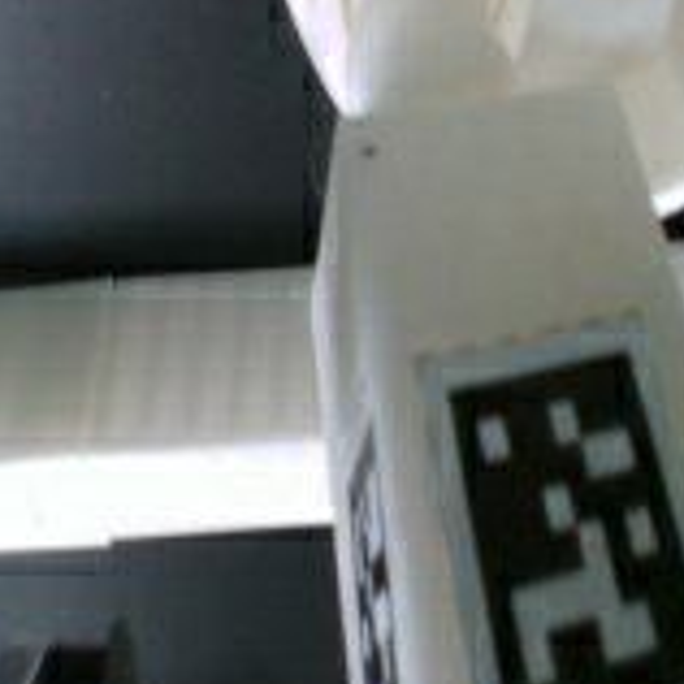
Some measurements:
the spot at pixel (508, 625) distance to camera: 6 centimeters
camera-to-spot at pixel (36, 166) distance: 16 centimeters
the spot at pixel (279, 305)/the spot at pixel (599, 326) farther from lens: the spot at pixel (279, 305)
the spot at pixel (253, 465) vs the spot at pixel (422, 270) farther: the spot at pixel (253, 465)
